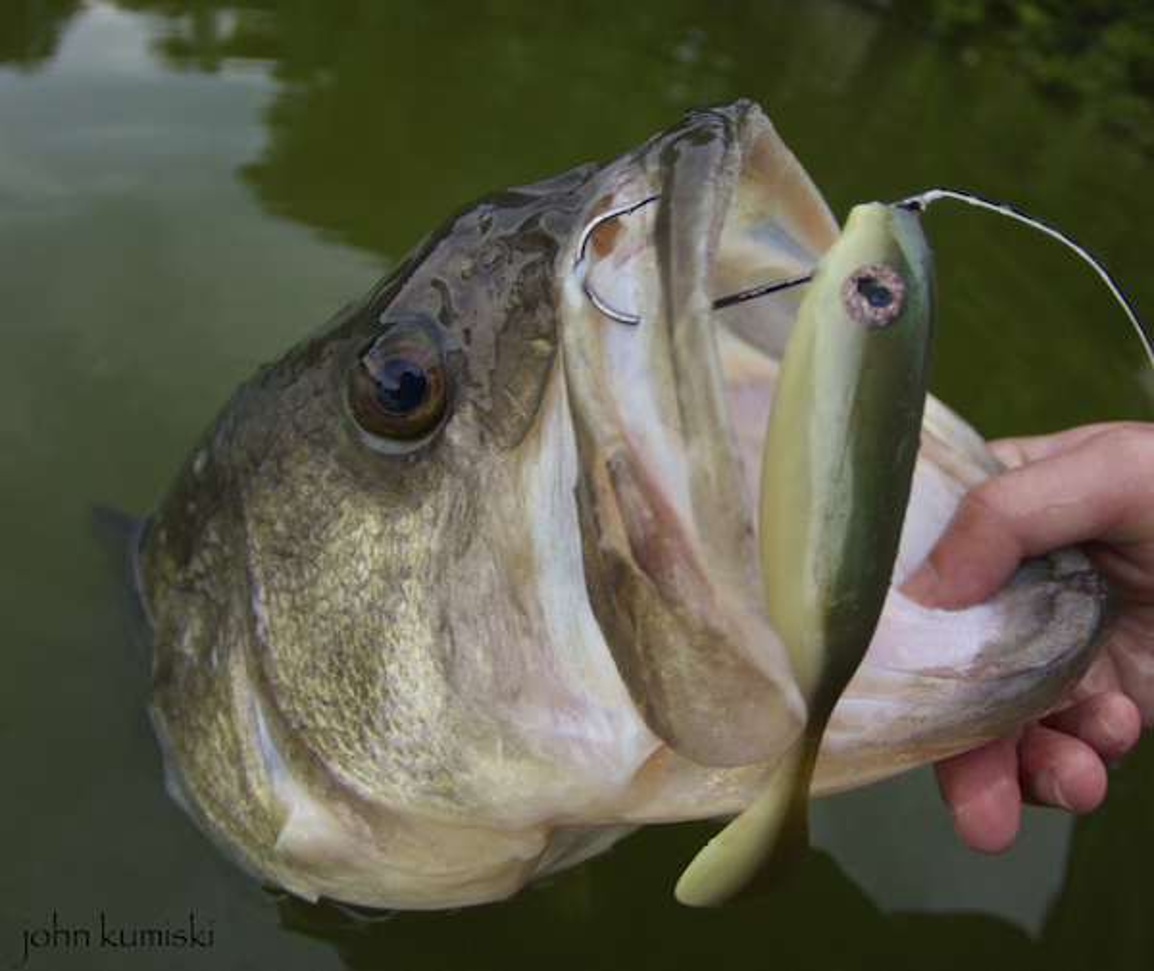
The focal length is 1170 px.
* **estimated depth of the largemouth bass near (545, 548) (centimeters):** 22
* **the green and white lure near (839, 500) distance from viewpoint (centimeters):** 18
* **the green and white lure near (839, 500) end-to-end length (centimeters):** 11
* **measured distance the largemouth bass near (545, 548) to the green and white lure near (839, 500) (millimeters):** 60
